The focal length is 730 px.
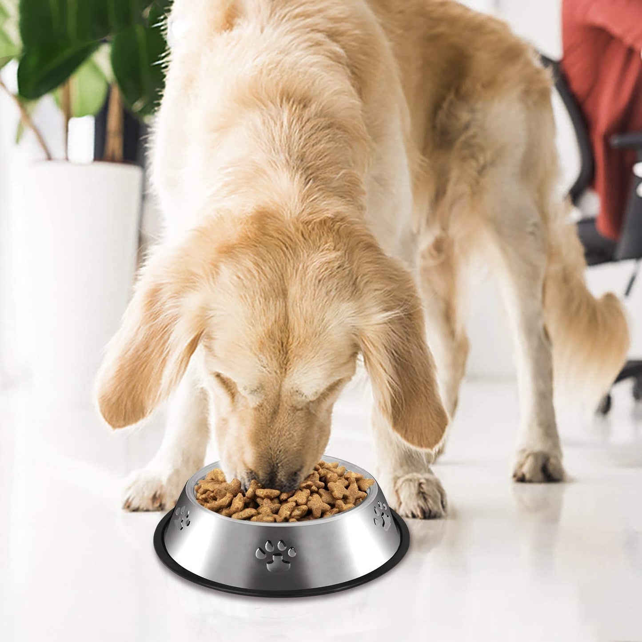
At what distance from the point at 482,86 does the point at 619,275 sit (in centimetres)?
174

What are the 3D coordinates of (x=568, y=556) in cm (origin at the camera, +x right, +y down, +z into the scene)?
(51, 48, 150)

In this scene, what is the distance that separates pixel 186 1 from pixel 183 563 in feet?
4.21

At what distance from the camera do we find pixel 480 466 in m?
2.17

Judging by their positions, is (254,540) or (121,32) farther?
(121,32)

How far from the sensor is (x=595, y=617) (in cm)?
124

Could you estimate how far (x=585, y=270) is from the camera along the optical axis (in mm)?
2525

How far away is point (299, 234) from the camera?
4.06 feet

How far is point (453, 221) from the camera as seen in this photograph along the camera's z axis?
7.47 feet

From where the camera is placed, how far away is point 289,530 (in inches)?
48.9

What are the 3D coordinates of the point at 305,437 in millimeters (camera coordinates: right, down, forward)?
(-28, 202, 1268)

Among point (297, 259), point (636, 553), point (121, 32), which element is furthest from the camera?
point (121, 32)

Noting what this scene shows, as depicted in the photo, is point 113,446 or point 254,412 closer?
point 254,412

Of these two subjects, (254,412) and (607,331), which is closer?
(254,412)

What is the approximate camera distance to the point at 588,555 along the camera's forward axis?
1.51 meters

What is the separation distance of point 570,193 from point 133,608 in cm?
269

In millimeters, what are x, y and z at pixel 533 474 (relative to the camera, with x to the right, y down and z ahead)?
(587, 423, 2020)

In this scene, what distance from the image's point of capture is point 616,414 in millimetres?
2938

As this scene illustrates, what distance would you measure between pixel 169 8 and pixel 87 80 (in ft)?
2.34

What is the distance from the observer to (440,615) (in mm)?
1247

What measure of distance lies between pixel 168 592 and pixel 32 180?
1.97 m

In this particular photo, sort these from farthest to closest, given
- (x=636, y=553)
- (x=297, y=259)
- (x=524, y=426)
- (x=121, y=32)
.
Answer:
(x=121, y=32), (x=524, y=426), (x=636, y=553), (x=297, y=259)

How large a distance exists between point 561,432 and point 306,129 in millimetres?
1703
